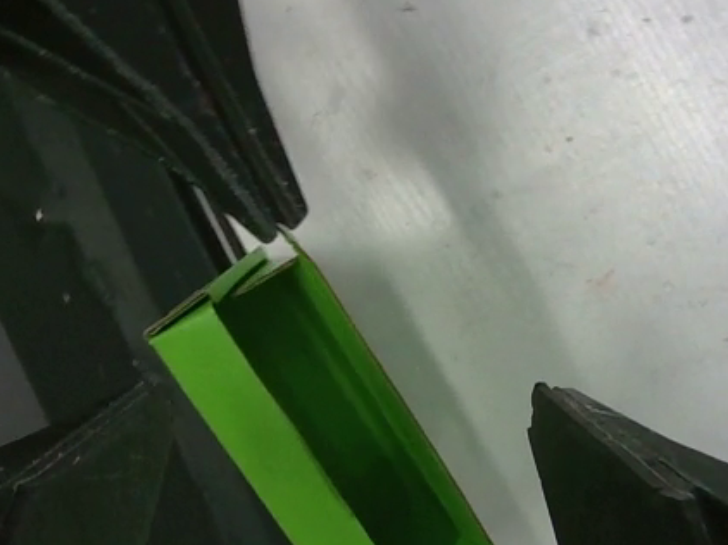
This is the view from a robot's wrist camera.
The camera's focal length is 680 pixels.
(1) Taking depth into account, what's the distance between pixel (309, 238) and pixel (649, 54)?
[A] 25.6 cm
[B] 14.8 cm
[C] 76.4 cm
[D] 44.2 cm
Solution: [B]
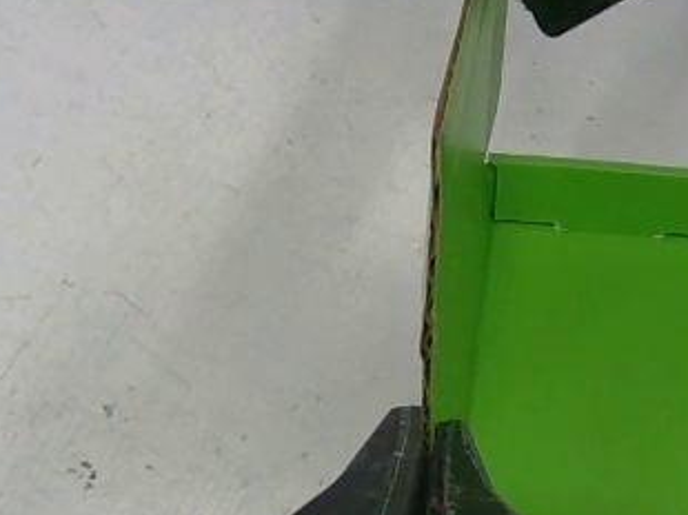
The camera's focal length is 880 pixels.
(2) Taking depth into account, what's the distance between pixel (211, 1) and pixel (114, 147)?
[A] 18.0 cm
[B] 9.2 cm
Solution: [B]
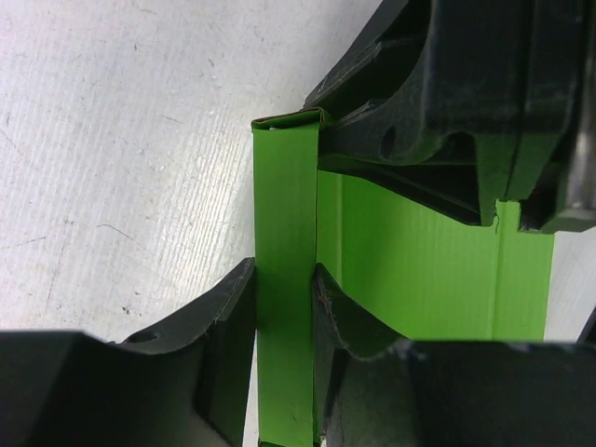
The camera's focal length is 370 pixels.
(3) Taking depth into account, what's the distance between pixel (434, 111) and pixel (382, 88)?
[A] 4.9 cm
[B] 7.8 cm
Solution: [B]
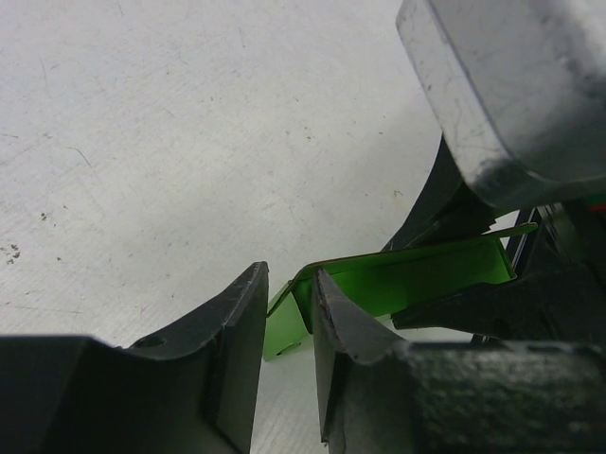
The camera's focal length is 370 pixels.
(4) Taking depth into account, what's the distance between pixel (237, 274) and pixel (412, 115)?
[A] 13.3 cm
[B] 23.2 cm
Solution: [B]
